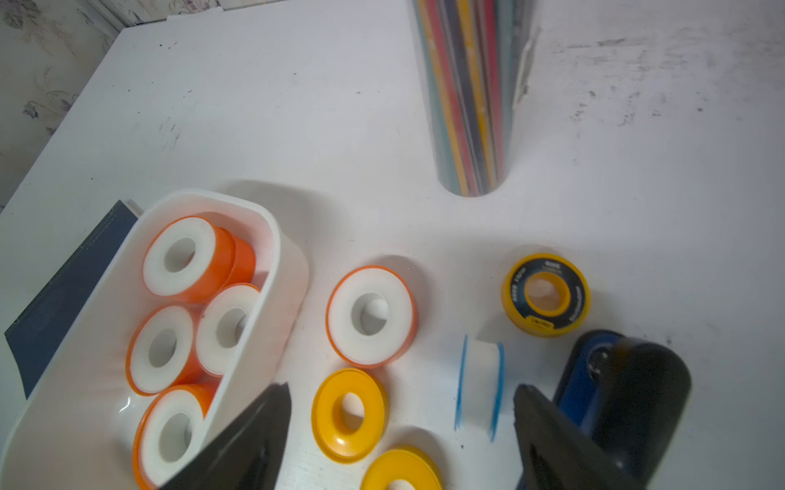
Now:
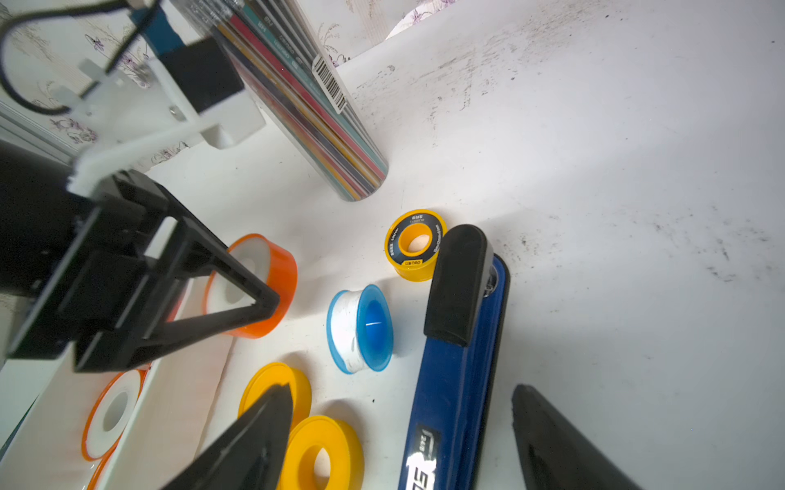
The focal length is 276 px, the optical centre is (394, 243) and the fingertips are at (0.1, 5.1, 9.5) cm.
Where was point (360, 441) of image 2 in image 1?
[443, 482]
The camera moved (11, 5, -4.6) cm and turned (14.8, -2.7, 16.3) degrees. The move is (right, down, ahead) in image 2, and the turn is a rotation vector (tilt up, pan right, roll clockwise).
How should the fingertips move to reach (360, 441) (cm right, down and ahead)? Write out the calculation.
Same point in image 1: (443, 482)
Lens distortion: small
Without the rotation = (443, 482) rotated by (-14.8, 2.7, -16.3) degrees = (576, 615)
Shift in x = 576 - 360 = 216 px
Pixels from centre = 576 - 394 = 182 px
Depth = (focal length * move right - pixels from centre * move ahead) / shift = (276 * 11 - 182 * (-4.6)) / 216 = (3036 - (-837.2)) / 216 = 3873.2 / 216 = 17.9 cm
Right of the camera ≈ -2.2 cm
Down from the camera ≈ 12.0 cm
Offset = (right, down, depth) - fingertips = (-2.2, 12.0, 17.9) - (0.1, 5.1, 9.5) = (-2.3, 6.9, 8.4) cm
If I closed now, would that point be between the fingertips? no
